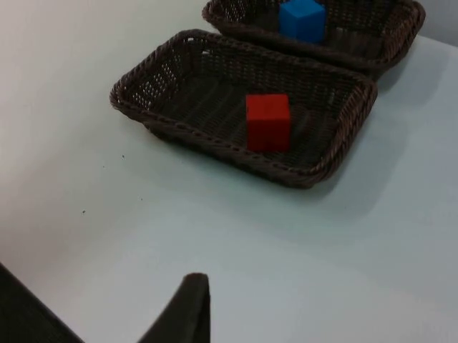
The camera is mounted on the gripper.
the red cube located at (268, 121) breadth (millimeters) = 48
depth order the blue cube located at (302, 18) vs the dark strip - farther = blue cube
the red cube located at (268, 121) ↔ the blue cube located at (302, 18) distance (millimeters) = 218
